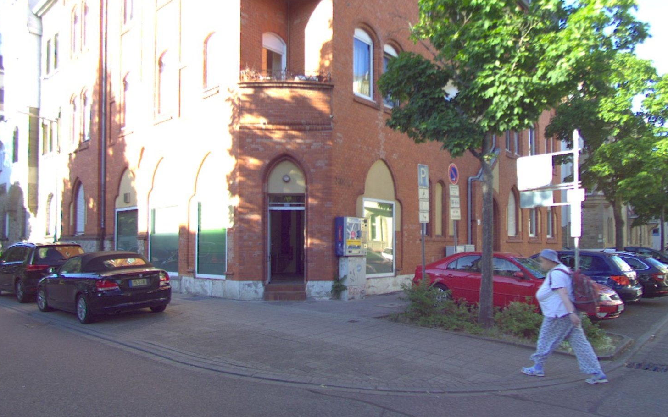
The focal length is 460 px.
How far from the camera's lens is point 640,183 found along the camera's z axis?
15980 mm

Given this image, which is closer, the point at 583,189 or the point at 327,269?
the point at 583,189

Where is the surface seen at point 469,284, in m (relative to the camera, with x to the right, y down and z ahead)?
(3.11, 1.72, 10.44)

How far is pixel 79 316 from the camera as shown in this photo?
371 inches

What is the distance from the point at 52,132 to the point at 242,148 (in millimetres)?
15908

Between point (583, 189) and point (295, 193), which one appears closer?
point (583, 189)

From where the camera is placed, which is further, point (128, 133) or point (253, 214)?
point (128, 133)

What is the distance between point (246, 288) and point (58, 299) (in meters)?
4.21

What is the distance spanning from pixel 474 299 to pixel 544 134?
42.1 feet

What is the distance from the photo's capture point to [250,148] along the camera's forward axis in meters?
12.2

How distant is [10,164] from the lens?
25.8 metres

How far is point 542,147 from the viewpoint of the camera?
2444 cm

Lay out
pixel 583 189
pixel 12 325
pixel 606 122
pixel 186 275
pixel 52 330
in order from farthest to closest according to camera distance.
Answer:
pixel 606 122
pixel 186 275
pixel 12 325
pixel 52 330
pixel 583 189

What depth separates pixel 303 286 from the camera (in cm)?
1213

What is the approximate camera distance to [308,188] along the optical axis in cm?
1232

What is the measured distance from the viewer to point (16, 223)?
26.3 metres

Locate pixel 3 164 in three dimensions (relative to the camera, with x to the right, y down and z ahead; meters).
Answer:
(-19.47, -2.51, 27.39)

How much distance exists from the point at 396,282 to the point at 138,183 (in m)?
9.51

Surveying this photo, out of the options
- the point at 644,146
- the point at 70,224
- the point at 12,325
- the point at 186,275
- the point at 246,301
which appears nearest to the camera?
the point at 12,325

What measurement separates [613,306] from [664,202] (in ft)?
88.0

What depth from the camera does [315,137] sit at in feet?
40.5

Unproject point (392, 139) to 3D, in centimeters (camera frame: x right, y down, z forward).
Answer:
(185, -210, 1448)

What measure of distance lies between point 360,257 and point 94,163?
1197 centimetres
